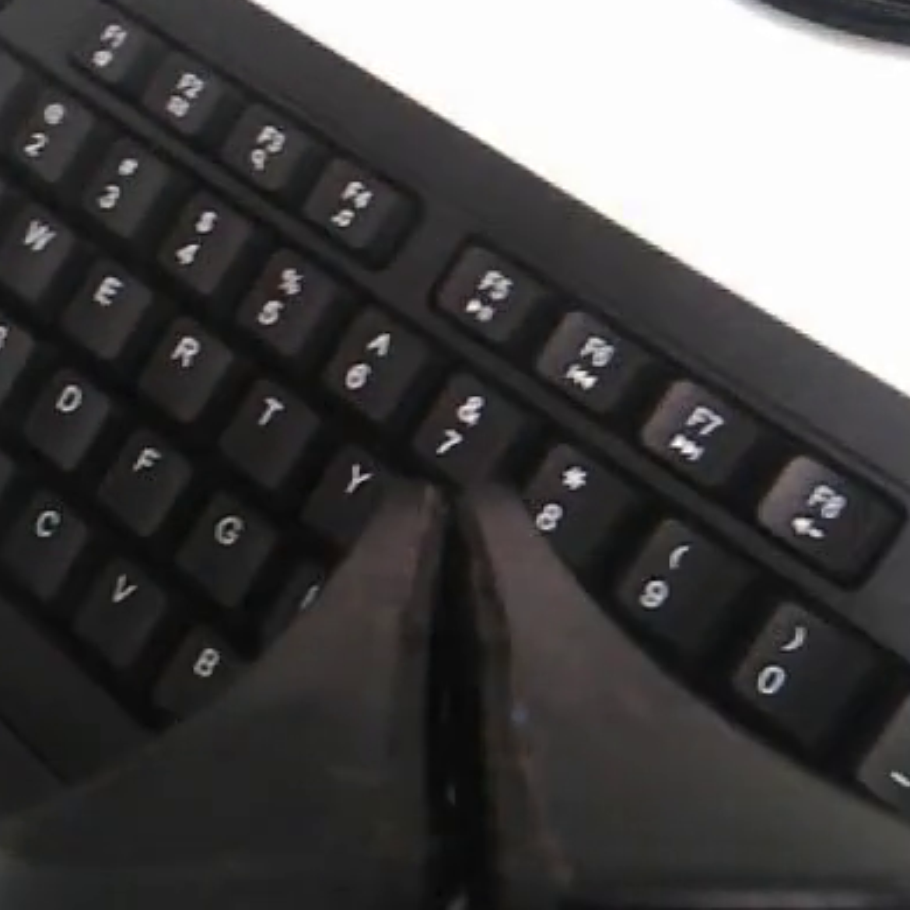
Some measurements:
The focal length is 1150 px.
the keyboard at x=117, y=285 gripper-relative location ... left: 56 mm, up: 6 mm, forward: 89 mm
